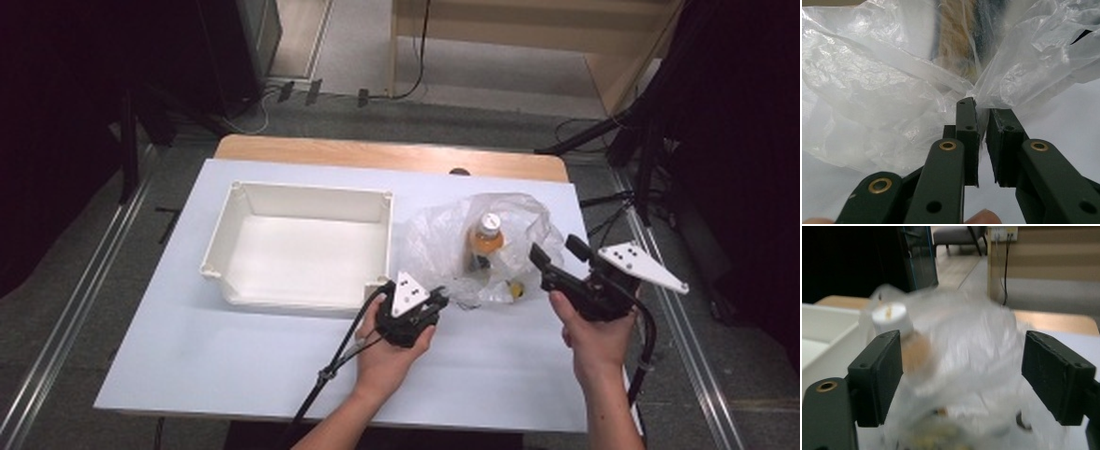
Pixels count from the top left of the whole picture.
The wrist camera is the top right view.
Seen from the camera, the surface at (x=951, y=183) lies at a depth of 5.7 cm.
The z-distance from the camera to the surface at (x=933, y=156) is 6.9 cm.
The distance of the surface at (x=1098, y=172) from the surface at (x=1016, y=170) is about 11.8 cm.
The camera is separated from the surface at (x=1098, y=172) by 15.4 cm.
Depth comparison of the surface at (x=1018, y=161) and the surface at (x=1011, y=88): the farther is the surface at (x=1011, y=88).
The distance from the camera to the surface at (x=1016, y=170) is 8.1 cm.
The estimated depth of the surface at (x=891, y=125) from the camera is 16.6 cm.
